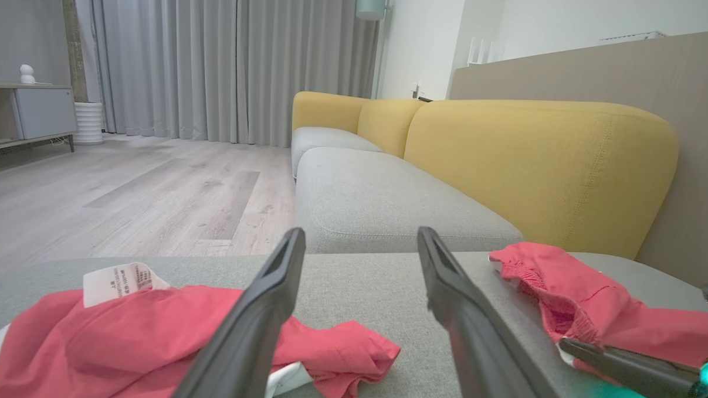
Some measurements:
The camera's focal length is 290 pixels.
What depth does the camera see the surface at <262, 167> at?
around 2.46 m
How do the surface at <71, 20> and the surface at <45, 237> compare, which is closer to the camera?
the surface at <45, 237>
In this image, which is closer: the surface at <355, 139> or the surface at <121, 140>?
the surface at <355, 139>
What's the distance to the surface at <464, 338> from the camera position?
around 0.07 m
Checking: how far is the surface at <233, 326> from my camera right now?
around 0.06 m
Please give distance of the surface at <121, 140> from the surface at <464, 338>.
around 3.65 m
